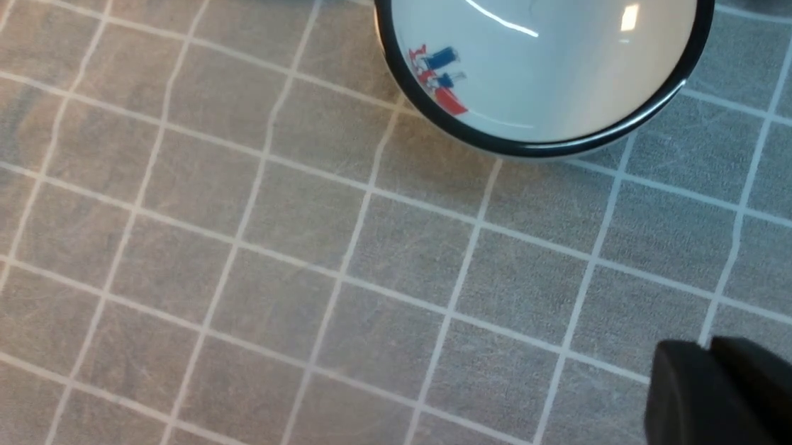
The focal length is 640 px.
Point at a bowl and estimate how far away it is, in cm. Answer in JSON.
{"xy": [543, 44], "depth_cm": 24.7}
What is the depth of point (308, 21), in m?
0.282
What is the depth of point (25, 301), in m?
0.281
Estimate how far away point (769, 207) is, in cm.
25.5
